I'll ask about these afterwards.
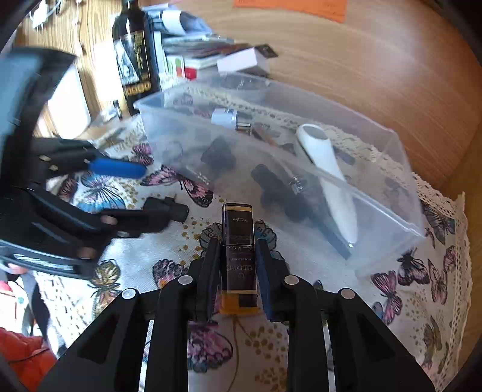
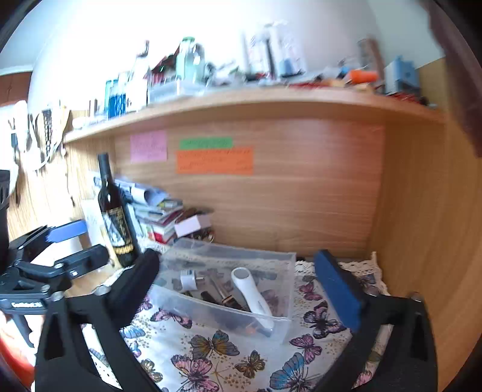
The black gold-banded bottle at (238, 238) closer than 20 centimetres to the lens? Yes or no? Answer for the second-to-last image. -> yes
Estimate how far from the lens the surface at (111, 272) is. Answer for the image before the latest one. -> Maybe 11.8 centimetres.
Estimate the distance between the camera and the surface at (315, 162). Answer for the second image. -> 38.2 centimetres from the camera.
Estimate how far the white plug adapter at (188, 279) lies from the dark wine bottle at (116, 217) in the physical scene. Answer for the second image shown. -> ~21.6 centimetres
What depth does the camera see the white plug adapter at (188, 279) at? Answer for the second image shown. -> Depth: 33.0 centimetres.
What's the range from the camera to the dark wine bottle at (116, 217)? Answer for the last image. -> 36.0 centimetres or so.
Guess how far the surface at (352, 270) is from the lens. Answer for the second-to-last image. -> 12.8 centimetres.
